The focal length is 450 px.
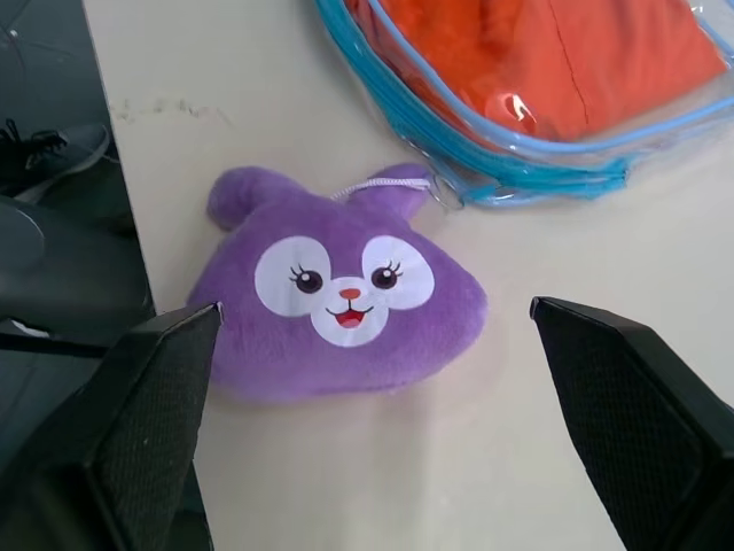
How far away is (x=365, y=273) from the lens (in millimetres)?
146

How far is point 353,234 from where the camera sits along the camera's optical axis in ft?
0.496

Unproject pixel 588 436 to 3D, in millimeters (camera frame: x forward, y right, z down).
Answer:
(81, 42, 30)

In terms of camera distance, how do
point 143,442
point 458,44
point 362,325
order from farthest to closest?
point 458,44
point 362,325
point 143,442

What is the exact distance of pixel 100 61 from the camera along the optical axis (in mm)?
212

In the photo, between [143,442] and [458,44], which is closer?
[143,442]

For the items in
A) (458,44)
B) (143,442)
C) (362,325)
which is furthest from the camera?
(458,44)

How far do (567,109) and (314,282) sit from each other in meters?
0.147

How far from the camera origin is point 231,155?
20.5cm

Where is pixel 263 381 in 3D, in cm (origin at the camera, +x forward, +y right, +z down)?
(14.1, -3.0, 3.4)

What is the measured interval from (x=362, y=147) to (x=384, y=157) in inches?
0.45

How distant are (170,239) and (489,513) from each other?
0.170 m

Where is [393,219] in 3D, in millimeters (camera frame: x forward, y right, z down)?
(161, 13, -19)

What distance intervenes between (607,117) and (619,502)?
195 mm

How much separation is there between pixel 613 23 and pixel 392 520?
9.80 inches

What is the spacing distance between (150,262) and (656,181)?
24.6cm

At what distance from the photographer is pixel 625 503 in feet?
0.233

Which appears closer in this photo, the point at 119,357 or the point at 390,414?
the point at 119,357

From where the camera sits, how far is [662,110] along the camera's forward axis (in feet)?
0.766

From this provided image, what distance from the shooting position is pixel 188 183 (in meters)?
0.200

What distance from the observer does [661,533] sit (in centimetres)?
6.4

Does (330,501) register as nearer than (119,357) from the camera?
No

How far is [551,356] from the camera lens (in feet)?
0.322
